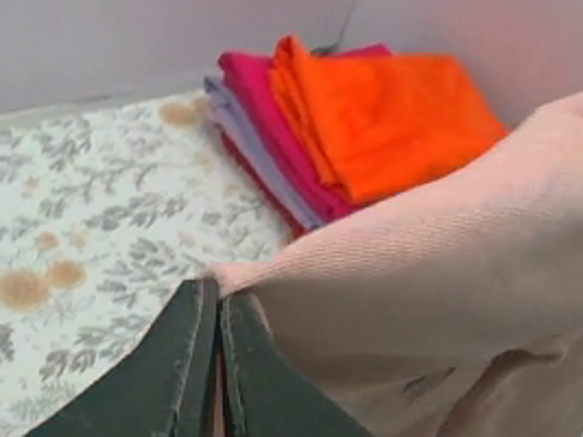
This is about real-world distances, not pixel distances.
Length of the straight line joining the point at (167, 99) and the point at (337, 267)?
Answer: 763 millimetres
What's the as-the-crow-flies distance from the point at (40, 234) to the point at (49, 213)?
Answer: 28 millimetres
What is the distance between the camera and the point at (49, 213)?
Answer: 731 millimetres
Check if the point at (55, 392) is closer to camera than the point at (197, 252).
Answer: Yes
